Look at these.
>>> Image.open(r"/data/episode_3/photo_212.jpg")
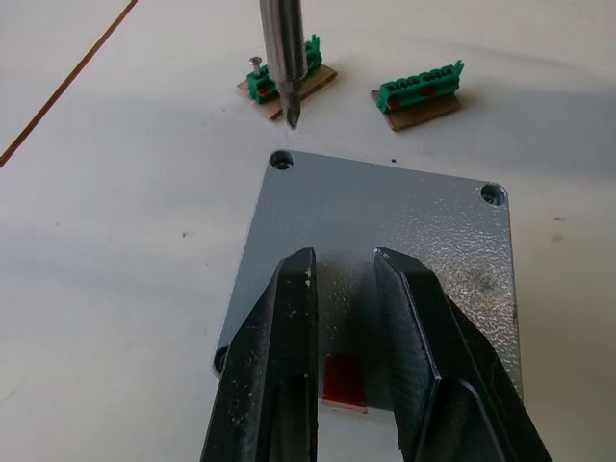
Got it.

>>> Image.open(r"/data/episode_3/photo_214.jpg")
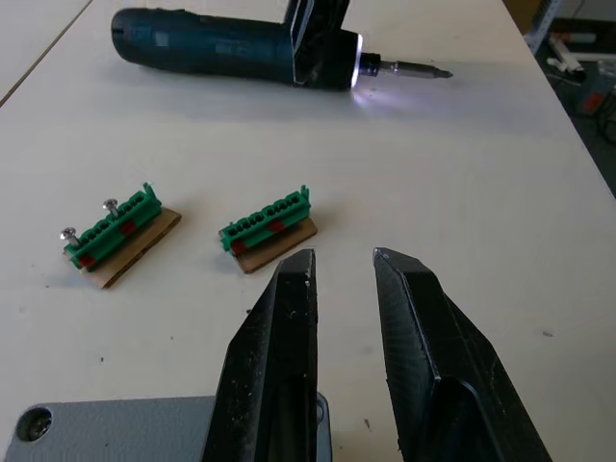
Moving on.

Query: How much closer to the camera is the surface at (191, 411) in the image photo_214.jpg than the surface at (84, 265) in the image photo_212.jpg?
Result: 2.6 in
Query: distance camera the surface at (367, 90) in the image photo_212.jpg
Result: approx. 8.8 in
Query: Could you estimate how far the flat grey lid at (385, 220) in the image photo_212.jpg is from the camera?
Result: approx. 4.3 in
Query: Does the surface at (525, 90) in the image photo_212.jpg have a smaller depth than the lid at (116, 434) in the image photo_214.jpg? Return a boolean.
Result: false
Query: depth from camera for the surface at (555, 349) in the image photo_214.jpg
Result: approx. 6.5 in
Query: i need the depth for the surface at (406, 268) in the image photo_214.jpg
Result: approx. 3.2 in
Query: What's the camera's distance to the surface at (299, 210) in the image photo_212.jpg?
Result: approx. 4.4 in
